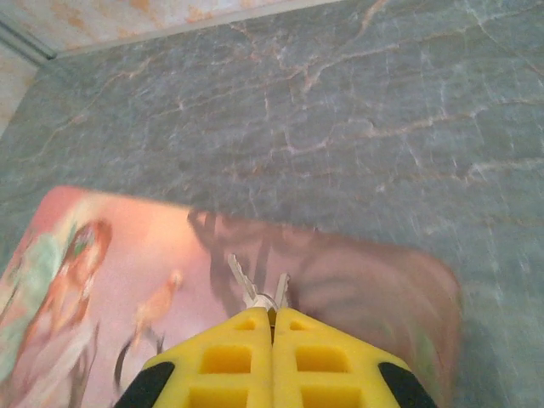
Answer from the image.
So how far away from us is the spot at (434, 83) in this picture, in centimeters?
Approximately 21.6 cm.

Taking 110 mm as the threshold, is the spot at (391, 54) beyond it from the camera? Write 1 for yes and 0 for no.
1

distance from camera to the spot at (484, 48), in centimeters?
Approximately 20.9 cm.

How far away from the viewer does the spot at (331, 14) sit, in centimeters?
Approximately 28.2 cm.

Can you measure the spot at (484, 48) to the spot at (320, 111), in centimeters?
Approximately 11.1 cm.

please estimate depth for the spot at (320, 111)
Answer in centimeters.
Approximately 24.9 cm.

